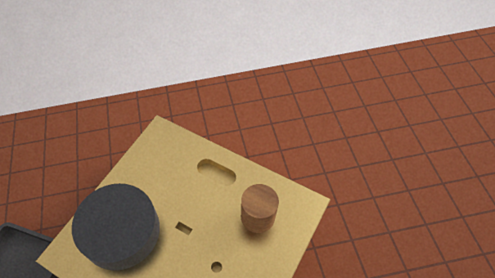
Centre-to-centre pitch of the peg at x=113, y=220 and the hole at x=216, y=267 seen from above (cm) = 6.2
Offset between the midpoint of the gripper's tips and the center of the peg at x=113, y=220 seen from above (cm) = 8.3
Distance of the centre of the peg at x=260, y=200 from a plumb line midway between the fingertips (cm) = 6.4
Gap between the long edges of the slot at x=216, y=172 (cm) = 1.2
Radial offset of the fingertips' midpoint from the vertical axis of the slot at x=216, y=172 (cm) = 9.2
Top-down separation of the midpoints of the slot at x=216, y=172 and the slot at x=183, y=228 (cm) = 4.3
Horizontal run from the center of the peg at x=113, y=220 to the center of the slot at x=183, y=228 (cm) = 3.8
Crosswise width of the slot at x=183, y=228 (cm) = 0.5
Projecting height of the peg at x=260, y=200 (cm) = 2.3
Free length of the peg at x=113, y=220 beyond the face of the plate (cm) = 1.6
